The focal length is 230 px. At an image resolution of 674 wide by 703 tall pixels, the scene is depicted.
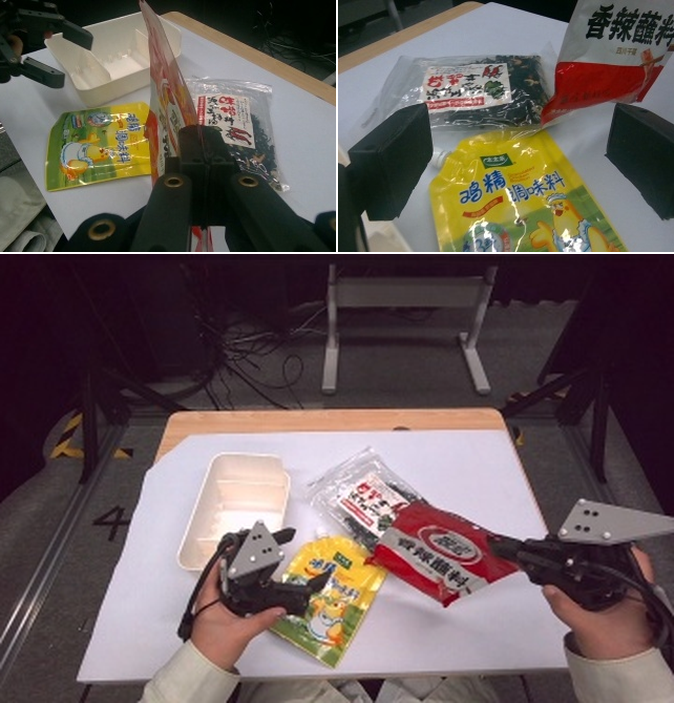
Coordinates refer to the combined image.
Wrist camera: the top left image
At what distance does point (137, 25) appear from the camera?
1.714 ft

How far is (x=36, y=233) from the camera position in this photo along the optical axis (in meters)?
0.31

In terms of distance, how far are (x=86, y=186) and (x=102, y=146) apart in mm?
62

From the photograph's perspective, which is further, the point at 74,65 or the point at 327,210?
the point at 74,65

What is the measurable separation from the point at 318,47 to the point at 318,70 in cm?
24.0

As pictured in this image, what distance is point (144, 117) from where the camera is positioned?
40.3 centimetres

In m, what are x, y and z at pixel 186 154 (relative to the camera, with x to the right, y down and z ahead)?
(0.007, 0.011, 0.084)

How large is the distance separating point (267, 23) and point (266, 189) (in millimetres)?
2073

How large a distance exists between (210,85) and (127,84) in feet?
0.53

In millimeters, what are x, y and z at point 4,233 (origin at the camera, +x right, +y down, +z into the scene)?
(-206, 137, 297)

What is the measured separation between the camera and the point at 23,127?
408 millimetres

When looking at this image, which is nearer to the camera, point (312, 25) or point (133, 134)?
point (133, 134)

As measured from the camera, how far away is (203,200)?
80 millimetres

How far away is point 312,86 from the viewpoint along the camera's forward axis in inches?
20.22

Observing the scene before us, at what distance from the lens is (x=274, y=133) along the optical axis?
1.300ft

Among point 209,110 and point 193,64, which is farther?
point 193,64

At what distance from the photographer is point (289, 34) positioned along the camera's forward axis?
6.290 feet
